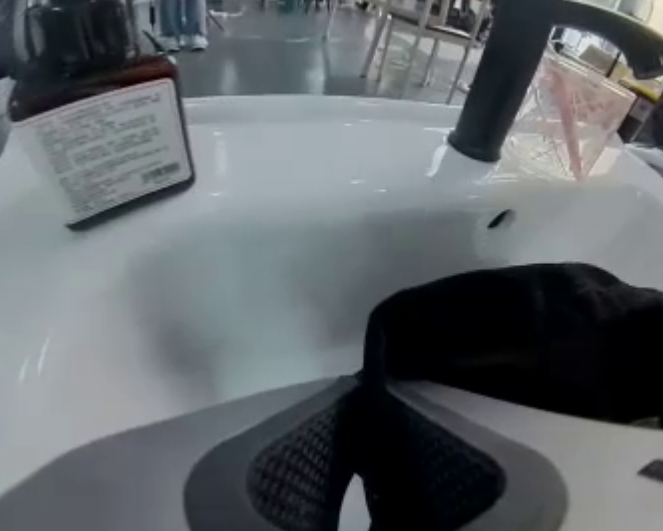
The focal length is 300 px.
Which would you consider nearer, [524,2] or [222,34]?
[524,2]

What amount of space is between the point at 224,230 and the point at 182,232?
0.020 meters

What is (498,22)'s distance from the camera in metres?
0.135

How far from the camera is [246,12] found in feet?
8.573

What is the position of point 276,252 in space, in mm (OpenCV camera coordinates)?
(-29, -6, 157)

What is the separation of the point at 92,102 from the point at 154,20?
2.365m

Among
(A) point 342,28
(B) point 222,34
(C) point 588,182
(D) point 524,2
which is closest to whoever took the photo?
(D) point 524,2

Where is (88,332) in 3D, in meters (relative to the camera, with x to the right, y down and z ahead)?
(-0.103, 0.030, 0.111)

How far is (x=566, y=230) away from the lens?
9.22 inches

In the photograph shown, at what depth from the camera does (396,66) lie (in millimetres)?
1750

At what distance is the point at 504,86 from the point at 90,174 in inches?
9.25

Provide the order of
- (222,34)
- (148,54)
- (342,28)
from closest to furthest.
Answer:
1. (148,54)
2. (222,34)
3. (342,28)

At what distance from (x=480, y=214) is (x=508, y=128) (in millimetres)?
69

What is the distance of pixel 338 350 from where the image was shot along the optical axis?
21.3 cm

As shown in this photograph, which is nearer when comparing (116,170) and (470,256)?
(116,170)

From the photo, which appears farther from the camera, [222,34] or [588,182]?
[222,34]

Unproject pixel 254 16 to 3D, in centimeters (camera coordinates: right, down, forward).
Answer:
(-86.5, -255.3, 250.7)

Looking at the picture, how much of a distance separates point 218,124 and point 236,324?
125 millimetres

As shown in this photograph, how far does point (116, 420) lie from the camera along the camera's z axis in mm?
107

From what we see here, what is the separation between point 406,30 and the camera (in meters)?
1.257

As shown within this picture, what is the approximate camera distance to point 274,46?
6.213ft

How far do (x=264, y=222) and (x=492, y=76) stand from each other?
17.2 cm

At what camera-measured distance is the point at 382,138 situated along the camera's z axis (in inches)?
7.63
